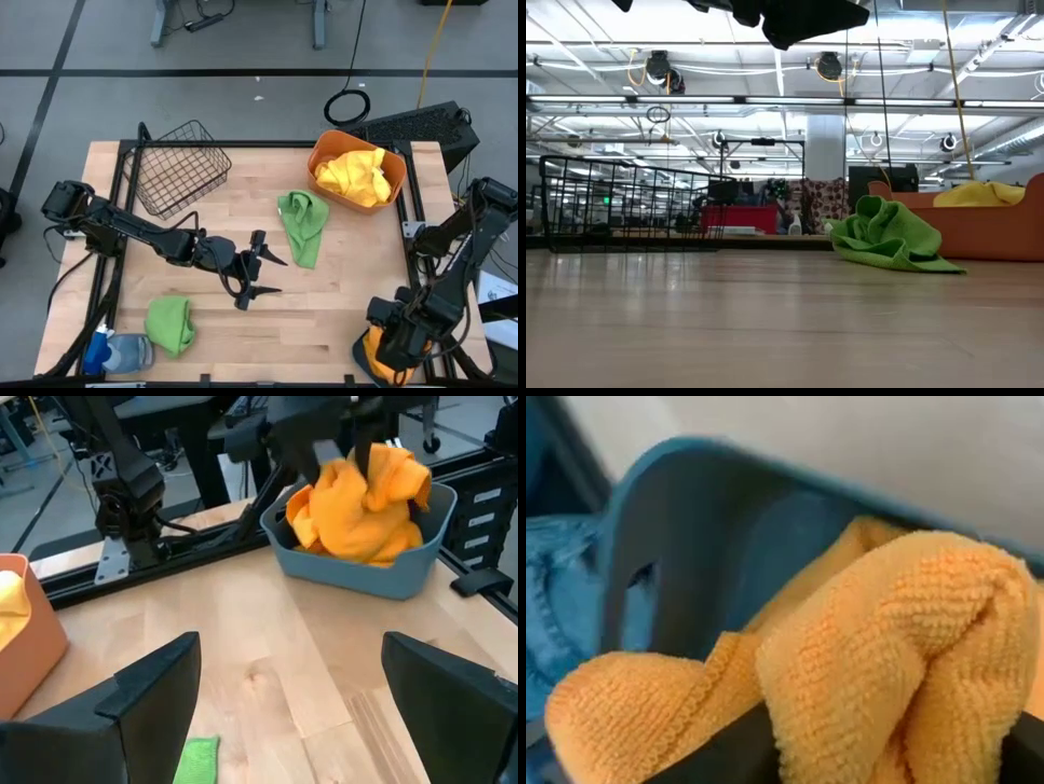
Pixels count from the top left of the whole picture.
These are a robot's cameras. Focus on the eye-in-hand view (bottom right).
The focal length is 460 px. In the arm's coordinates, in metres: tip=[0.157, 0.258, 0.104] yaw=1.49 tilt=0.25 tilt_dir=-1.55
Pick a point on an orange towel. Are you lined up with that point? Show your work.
Orange towel: pixel (898, 690)
Where the gripper would land: (886, 699)
Error right in the image ≈ 0.006 m
Error up in the image ≈ 0.018 m
Image right, in the arm's axes = (cos(yaw), sin(yaw)) = (cos(1.49), sin(1.49)) = (0.081, 0.997)
Image up, in the arm's axes = (-sin(yaw), cos(yaw)) = (-0.997, 0.081)
Move = error right · image right + error up · image up = 0.006 · (0.081, 0.997) + 0.018 · (-0.997, 0.081) = (-0.017, 0.007) m
New position = tip + move = (0.157, 0.258) + (-0.017, 0.007) = (0.140, 0.265) m
Length of the move = √((-0.017)² + 0.007²) = 0.018 m
Lined up (within 0.02 m)? 0.018 < 0.02, so yes
